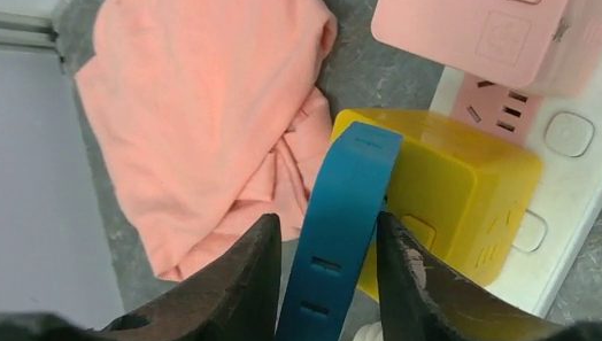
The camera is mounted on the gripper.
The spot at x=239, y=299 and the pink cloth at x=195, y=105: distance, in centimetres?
About 27cm.
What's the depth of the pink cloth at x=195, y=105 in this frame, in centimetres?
About 34cm.
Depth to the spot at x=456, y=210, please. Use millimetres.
About 148mm.
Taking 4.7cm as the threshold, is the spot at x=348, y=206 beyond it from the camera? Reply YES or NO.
YES.
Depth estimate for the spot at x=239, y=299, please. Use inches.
About 3in.
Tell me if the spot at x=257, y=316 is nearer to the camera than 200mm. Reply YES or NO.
YES.
